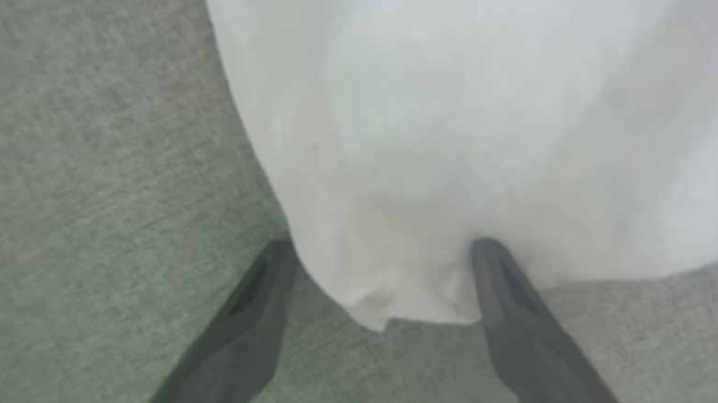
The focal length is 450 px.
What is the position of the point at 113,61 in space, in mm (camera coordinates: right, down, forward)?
(-45, -26, 89)

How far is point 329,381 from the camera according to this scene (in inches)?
3.96

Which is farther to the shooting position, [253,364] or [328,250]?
[328,250]

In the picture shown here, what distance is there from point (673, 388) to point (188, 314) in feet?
0.395

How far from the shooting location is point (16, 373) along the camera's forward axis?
0.098 m

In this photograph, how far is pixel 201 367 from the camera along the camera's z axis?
0.068m

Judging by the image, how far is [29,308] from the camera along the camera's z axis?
9.6cm

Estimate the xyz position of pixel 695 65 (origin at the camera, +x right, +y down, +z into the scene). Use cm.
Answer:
(7.2, -3.0, 9.1)

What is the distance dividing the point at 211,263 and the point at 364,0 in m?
0.060

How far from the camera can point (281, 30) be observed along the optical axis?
0.283ft

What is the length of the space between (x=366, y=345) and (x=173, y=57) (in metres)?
0.070

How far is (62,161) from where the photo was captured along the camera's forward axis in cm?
9.1

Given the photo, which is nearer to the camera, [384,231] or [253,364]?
[253,364]

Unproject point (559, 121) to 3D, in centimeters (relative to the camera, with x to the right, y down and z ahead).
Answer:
(4.2, -1.7, 9.2)

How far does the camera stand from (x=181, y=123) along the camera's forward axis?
90 millimetres

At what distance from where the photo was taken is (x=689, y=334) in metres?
0.104

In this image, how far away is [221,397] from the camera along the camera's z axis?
0.218 feet

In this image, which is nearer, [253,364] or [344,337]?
[253,364]

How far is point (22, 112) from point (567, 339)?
0.107 meters

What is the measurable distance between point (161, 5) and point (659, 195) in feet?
0.353
